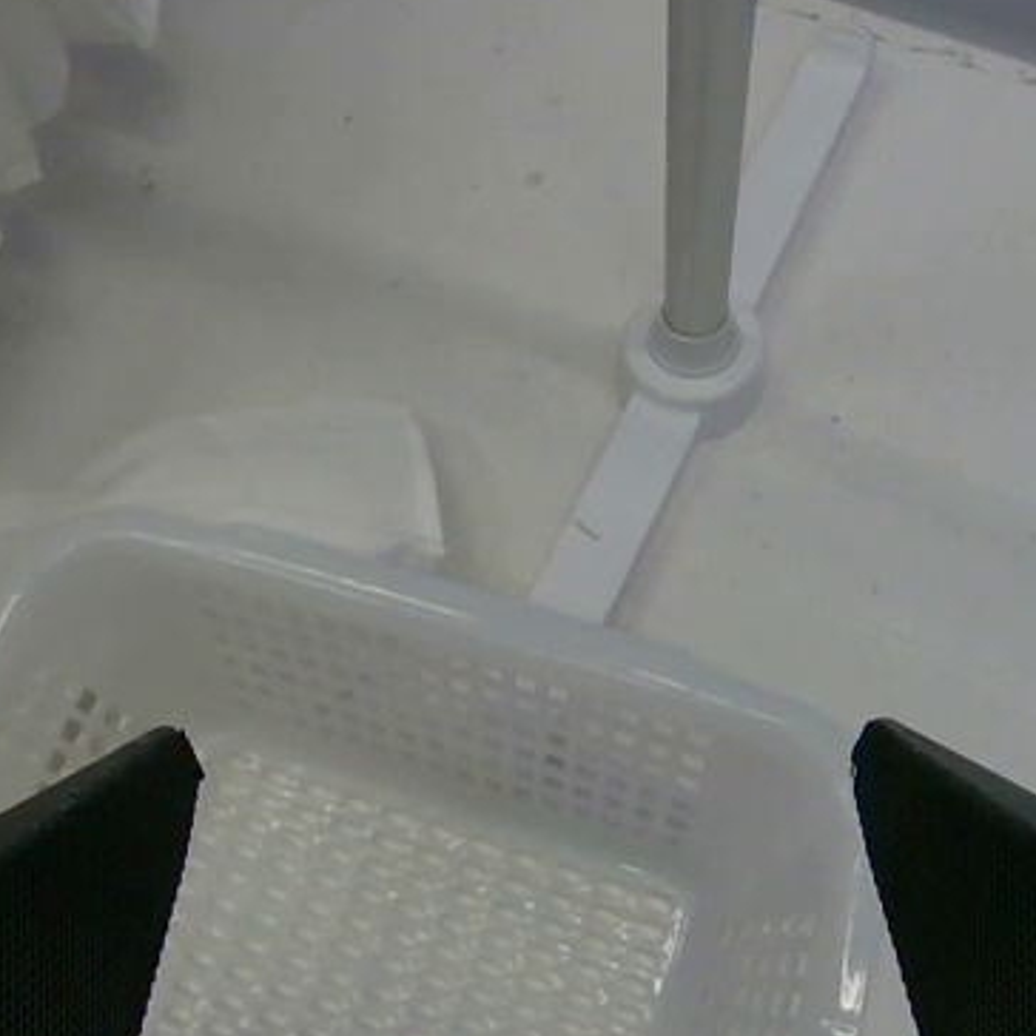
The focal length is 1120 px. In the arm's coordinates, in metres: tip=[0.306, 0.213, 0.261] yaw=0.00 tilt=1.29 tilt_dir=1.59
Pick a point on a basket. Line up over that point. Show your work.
Basket: pixel (508, 986)
Where the gripper would land: (591, 941)
Offset right in the image ≈ -0.028 m
Offset up in the image ≈ -0.014 m
Image right, in the arm's axes = (cos(yaw), sin(yaw)) = (cos(0.00), sin(0.00)) = (1.000, 0.000)
Image up, in the arm's axes = (-sin(yaw), cos(yaw)) = (0.000, 1.000)
Move = offset right × image right + offset up × image up = -0.028 × (1.000, 0.000) + (-0.014) × (0.000, 1.000) = (-0.028, -0.014) m
Goal = tip + move = (0.306, 0.213) + (-0.028, -0.014) = (0.278, 0.199) m
Distance to move = √((-0.028)² + (-0.014)²) = 0.031 m
Lined up already (within 0.02 m)? 0.031 ≥ 0.02, so no
